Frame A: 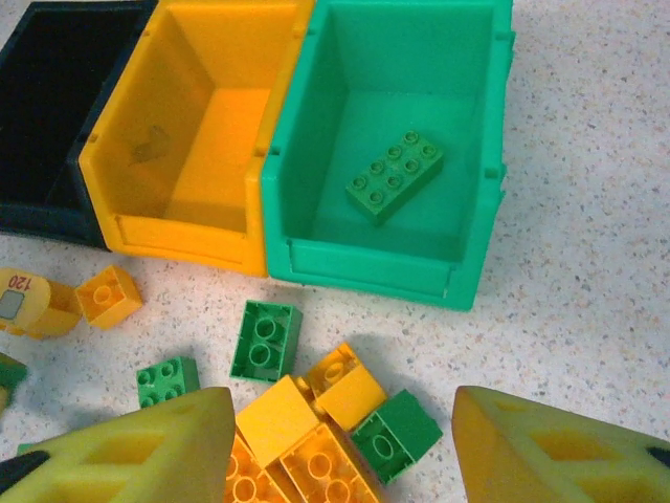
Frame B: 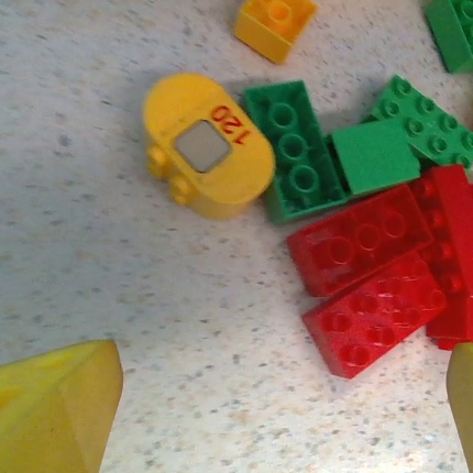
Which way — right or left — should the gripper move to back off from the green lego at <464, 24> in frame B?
left

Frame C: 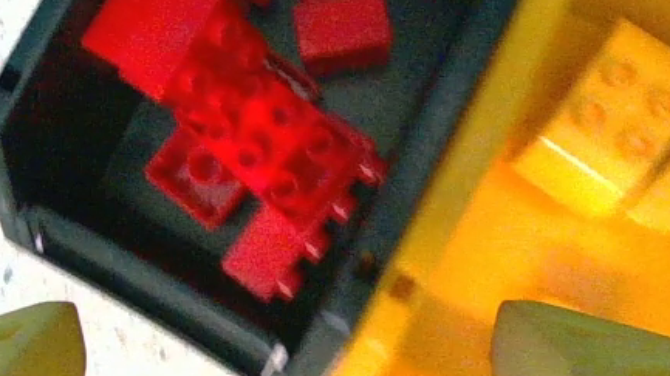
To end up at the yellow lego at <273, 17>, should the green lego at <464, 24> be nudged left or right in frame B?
left

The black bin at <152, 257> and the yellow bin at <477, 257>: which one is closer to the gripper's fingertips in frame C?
the black bin

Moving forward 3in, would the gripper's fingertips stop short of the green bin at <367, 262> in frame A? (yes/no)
yes

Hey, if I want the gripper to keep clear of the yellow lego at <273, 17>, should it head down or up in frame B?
down

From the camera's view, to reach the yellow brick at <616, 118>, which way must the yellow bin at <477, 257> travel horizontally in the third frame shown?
right

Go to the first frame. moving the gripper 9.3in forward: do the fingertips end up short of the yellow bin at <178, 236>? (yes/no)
no

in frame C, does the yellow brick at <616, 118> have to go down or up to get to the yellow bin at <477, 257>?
down

